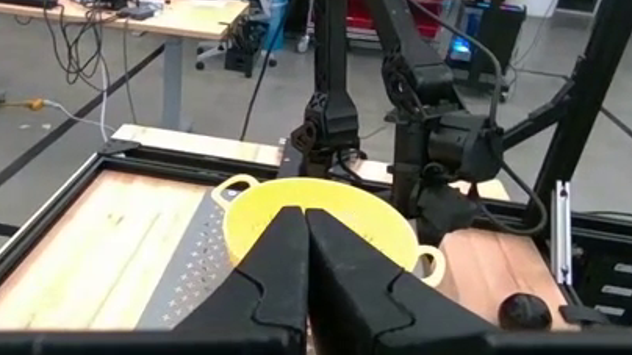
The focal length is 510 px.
From the surface at (x=517, y=139) to the surface at (x=160, y=14) it is 175.4cm.
The distance between the lens and the surface at (x=160, y=14) is 209.3cm.
The z-distance from the camera to the surface at (x=340, y=152) is 85.1cm.
